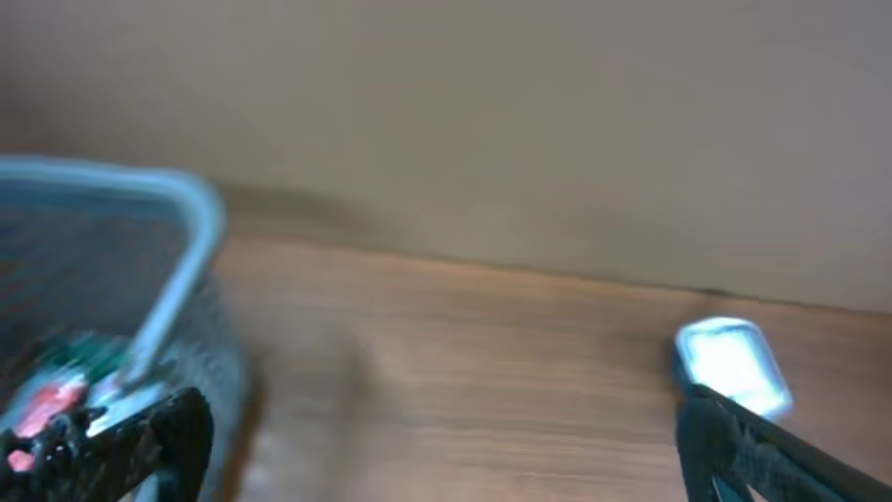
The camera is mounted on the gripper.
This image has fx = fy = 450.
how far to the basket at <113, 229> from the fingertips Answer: roughly 409 millimetres
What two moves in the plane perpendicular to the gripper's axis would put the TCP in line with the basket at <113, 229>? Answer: left 286 millimetres, then down 79 millimetres
